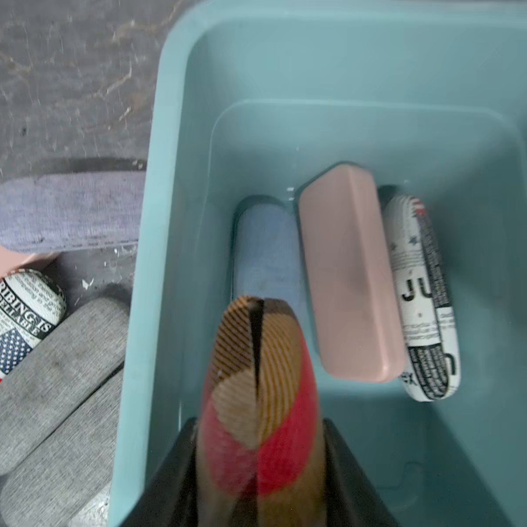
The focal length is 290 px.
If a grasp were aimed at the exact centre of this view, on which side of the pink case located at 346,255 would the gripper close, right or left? left
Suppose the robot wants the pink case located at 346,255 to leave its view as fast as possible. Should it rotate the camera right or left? left
